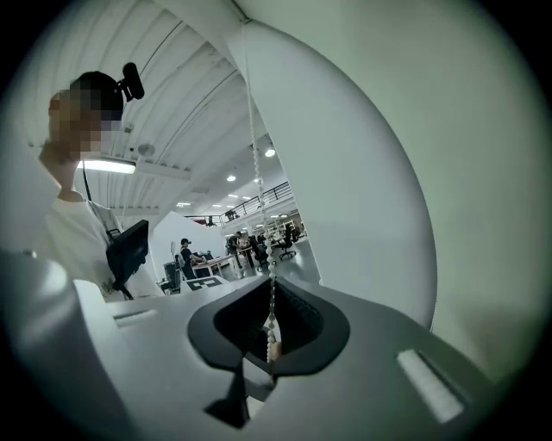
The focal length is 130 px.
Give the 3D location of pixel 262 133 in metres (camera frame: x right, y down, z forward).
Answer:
(-0.161, -1.131, 1.576)

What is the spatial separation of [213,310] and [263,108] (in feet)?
1.108

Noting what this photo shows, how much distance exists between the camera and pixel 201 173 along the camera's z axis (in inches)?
79.02

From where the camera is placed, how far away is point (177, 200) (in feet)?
8.049

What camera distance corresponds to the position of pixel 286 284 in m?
0.087

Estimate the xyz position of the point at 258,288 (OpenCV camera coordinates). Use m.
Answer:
(-0.011, 0.050, 0.085)

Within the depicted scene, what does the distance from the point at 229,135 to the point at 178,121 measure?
2.436 feet

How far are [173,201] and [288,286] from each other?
3.303 m

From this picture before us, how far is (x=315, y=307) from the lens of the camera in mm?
61

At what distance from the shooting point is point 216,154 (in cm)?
182.8

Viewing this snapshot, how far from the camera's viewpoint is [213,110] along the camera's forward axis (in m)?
1.186

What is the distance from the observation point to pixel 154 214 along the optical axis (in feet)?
8.707

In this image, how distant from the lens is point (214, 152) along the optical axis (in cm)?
182.2

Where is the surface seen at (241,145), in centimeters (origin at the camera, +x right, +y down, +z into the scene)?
(-46.5, -102.4, 169.2)

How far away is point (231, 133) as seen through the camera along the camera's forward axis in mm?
1647
